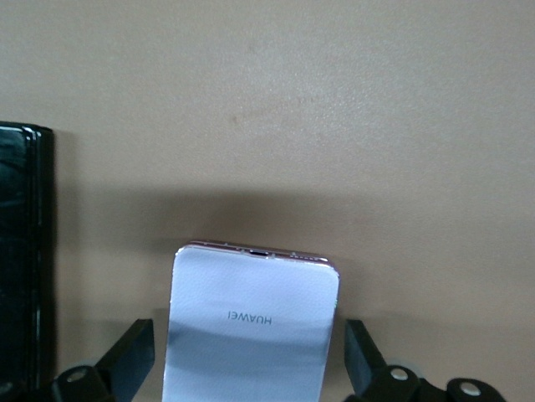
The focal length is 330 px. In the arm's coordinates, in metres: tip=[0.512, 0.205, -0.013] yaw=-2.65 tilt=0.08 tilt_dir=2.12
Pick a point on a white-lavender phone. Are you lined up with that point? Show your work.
White-lavender phone: at (251, 331)
Where the gripper would land: (249, 327)
Error right in the picture ≈ 0.002 m
Error up in the picture ≈ 0.007 m
Picture right, in the arm's axes = (cos(yaw), sin(yaw)) = (cos(-2.65), sin(-2.65)) = (-0.882, -0.472)
Picture up, in the arm's axes = (-sin(yaw), cos(yaw)) = (0.472, -0.882)
Move = error right × picture right + error up × picture up = 0.002 × (-0.882, -0.472) + 0.007 × (0.472, -0.882) = (0.002, -0.007) m
Target = tip + move = (0.512, 0.205) + (0.002, -0.007) = (0.514, 0.198) m
Length of the move = √(0.002² + (-0.007)²) = 0.007 m
Lined up (within 0.02 m)? 0.007 < 0.02, so yes
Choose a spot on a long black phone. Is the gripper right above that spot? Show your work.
Long black phone: at (22, 251)
Where the gripper would land: (249, 327)
Error right in the picture ≈ -0.102 m
Error up in the picture ≈ 0.045 m
Picture right, in the arm's axes = (cos(yaw), sin(yaw)) = (cos(-2.65), sin(-2.65)) = (-0.882, -0.472)
Picture up, in the arm's axes = (-sin(yaw), cos(yaw)) = (0.472, -0.882)
Move = error right × picture right + error up × picture up = -0.102 × (-0.882, -0.472) + 0.045 × (0.472, -0.882) = (0.111, 0.008) m
Target = tip + move = (0.512, 0.205) + (0.111, 0.008) = (0.623, 0.213) m
Length of the move = √(0.111² + 0.008²) = 0.111 m
Lined up (within 0.02 m)? 0.111 ≥ 0.02, so no
